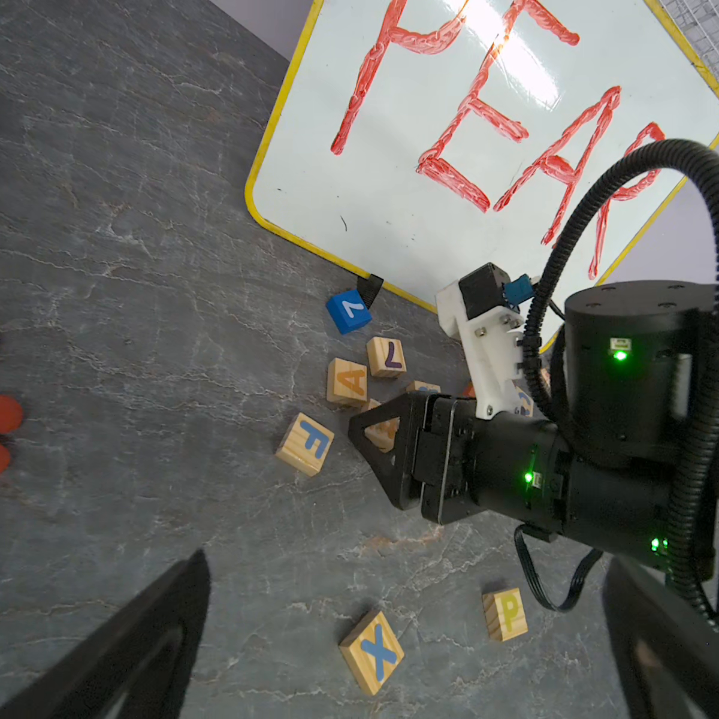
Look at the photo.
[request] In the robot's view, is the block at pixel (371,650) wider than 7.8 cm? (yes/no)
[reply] No
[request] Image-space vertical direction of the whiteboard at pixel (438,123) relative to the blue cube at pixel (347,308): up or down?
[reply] up
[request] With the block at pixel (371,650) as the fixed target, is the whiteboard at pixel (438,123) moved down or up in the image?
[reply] down
